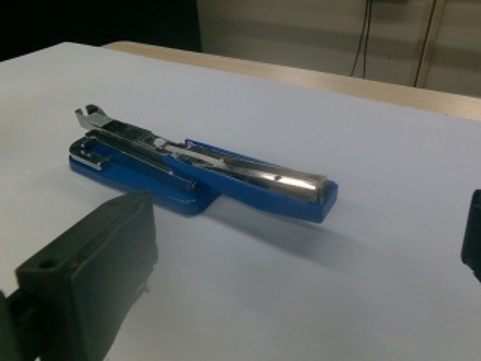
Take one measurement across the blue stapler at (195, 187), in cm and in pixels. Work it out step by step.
Physical size ≈ 4.6 cm
Opposite edges: (187, 214), (208, 146)
Apparent size = √((208 - 187)² + (214 - 146)²) = 71 px
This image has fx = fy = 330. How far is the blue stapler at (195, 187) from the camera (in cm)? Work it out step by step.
Distance from the camera = focal length · physical size / apparent size = 330 · 4.6 / 71 = 21.4 cm
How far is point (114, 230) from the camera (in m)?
0.070
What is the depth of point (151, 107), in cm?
33.8
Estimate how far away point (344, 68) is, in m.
1.424
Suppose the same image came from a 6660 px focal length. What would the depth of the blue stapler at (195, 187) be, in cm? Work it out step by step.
Distance from the camera = focal length · physical size / apparent size = 6660 · 4.6 / 71 = 431.5 cm
